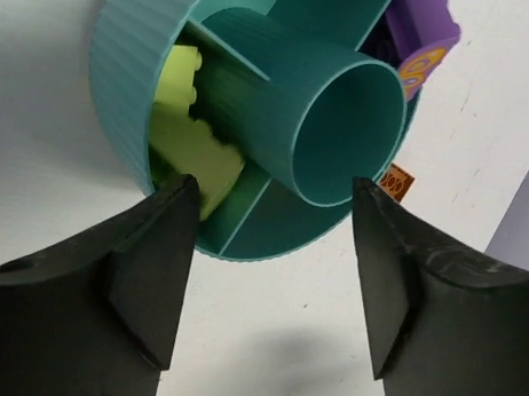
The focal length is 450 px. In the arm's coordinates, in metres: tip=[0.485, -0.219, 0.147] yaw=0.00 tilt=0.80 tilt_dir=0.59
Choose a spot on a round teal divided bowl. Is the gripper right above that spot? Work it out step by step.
Round teal divided bowl: pixel (279, 0)
Spot straight below the gripper: (196, 133)
Offset right in the picture: about 0.077 m
Offset up in the picture: about 0.038 m
Picture right, in the arm's axes = (cos(yaw), sin(yaw)) = (cos(0.00), sin(0.00)) = (1.000, 0.000)
Picture up, in the arm's axes = (-sin(yaw), cos(yaw)) = (0.000, 1.000)
Move = offset right * picture right + offset up * picture up = 0.077 * (1.000, 0.000) + 0.038 * (0.000, 1.000) = (0.077, 0.038) m
New position = tip + move = (0.485, -0.219) + (0.077, 0.038) = (0.562, -0.181) m
Length of the move = sqrt(0.077^2 + 0.038^2) = 0.086 m
Lined up (within 0.02 m)? 0.086 >= 0.02, so no
